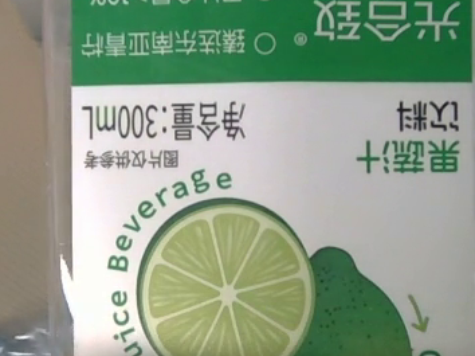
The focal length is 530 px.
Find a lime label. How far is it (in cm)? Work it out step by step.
Location: (271, 294)
Edge pixels: (73, 232), (473, 227)
Span in pixels = √((473 − 73)² + (232 − 227)²) = 400 px
Real span ≈ 5.0 cm
Depth = focal length × real span ÷ span in pixels = 530 × 5.0 ÷ 400 = 6.6 cm
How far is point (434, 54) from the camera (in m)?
0.07
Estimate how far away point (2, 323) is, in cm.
39.7
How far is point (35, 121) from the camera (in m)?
0.36
